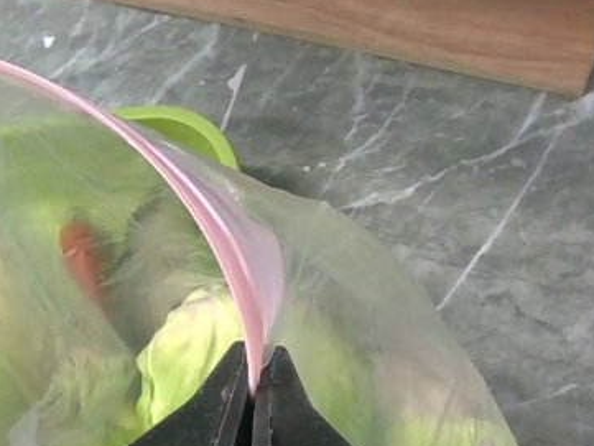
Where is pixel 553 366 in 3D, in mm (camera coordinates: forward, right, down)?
(385, 139, 78)

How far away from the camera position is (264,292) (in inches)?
5.28

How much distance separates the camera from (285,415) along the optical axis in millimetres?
99

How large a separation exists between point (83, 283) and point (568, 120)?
331mm

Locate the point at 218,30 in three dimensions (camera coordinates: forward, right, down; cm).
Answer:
(53.3, -5.8, -14.1)

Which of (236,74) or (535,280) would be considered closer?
(535,280)

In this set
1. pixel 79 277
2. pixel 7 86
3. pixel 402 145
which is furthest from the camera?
pixel 402 145

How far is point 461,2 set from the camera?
0.468m

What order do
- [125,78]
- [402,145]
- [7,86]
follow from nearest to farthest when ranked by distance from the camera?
[7,86], [402,145], [125,78]

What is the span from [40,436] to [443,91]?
348 millimetres

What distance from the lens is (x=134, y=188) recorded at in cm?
19.1

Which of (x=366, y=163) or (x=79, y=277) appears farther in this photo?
(x=366, y=163)

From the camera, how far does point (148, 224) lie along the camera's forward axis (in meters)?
0.197

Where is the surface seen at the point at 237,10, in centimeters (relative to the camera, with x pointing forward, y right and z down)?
(52.2, -4.3, -15.2)

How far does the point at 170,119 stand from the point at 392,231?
0.487 feet

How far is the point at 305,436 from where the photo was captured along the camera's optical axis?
0.299 feet

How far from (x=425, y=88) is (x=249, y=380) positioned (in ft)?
1.243

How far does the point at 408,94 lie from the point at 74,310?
321mm

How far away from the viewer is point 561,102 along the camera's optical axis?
1.432 ft

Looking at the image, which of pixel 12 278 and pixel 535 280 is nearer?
pixel 12 278

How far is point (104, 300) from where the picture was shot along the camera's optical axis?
0.664 ft

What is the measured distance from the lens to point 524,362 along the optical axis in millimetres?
390

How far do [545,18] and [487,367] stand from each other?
0.217 m
